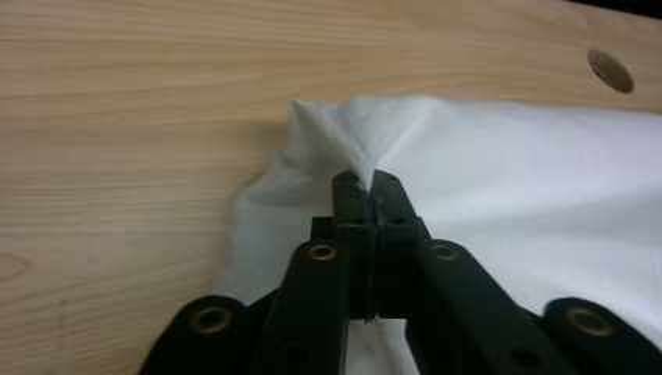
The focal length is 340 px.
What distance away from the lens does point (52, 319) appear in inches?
4.13

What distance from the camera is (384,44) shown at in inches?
8.25

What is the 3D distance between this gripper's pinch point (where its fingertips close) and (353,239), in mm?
33

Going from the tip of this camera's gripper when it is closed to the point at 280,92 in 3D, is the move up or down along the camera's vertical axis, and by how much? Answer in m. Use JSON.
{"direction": "up", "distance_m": 0.043}

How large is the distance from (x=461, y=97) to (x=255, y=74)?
0.416 feet

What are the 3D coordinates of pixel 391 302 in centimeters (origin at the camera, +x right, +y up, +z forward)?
(1.4, -2.7, 8.1)

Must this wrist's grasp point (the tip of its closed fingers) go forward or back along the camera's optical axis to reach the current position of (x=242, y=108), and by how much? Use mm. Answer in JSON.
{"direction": "forward", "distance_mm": 50}

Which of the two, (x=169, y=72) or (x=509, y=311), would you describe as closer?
(x=509, y=311)

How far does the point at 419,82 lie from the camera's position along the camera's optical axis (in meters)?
0.20

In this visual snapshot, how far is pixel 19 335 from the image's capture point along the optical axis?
0.332 feet

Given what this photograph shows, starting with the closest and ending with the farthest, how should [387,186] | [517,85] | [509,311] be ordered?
[509,311]
[387,186]
[517,85]

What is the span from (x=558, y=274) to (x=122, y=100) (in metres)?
0.21

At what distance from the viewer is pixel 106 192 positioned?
125mm

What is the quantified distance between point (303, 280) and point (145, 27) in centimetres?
15.8

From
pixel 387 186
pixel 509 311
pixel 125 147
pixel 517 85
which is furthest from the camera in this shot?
pixel 517 85

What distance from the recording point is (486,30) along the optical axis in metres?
0.25

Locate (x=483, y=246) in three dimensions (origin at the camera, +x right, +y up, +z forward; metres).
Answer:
(0.072, -0.028, 0.160)

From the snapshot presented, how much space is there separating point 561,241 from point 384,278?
0.14 m

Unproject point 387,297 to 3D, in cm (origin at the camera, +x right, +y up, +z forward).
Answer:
(1.4, -2.6, 8.1)

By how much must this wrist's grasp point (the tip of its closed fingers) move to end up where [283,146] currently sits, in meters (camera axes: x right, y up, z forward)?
(-0.026, 0.014, 0.046)

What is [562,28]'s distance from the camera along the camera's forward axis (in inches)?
11.55

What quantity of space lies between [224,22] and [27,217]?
0.408 feet

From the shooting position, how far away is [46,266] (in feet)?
0.36

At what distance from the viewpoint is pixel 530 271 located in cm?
15.7

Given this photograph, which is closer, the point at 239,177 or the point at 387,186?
the point at 387,186

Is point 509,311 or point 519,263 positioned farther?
point 519,263
